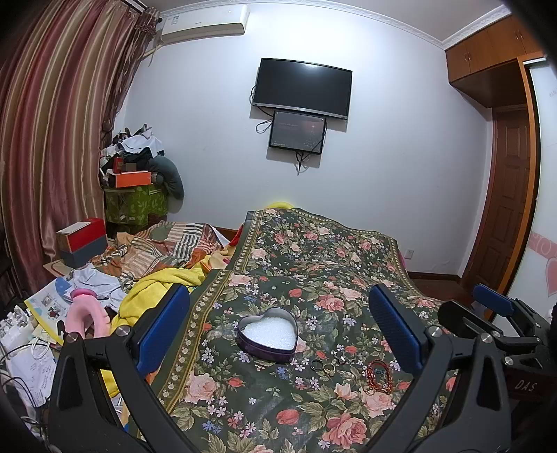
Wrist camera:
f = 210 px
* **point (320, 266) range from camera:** 669 millimetres
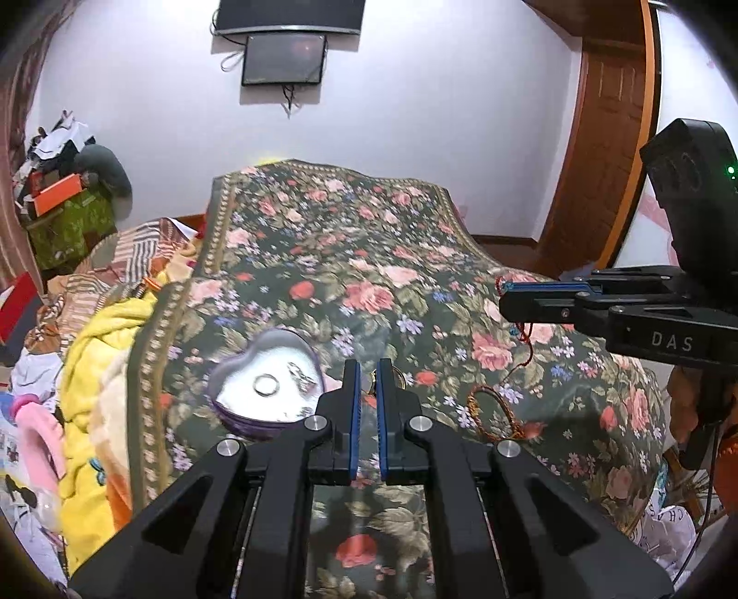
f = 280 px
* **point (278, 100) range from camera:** 1122 millimetres
